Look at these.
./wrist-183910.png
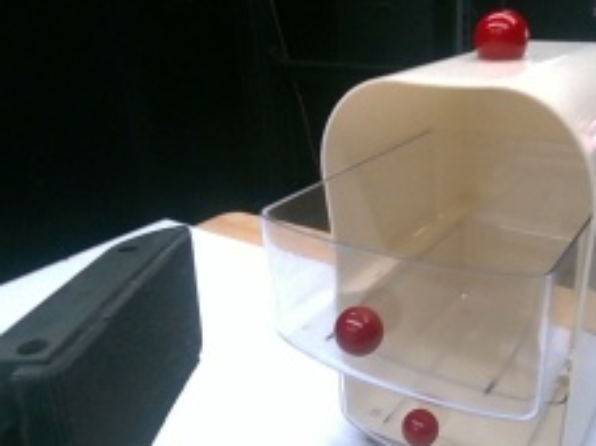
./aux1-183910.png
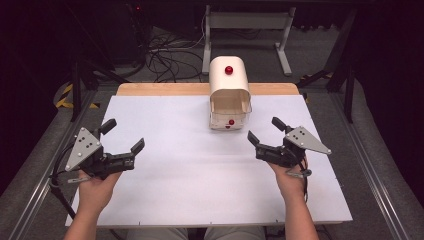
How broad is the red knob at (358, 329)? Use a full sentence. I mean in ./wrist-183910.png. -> The real width of the red knob at (358, 329) is roughly 1.6 centimeters.
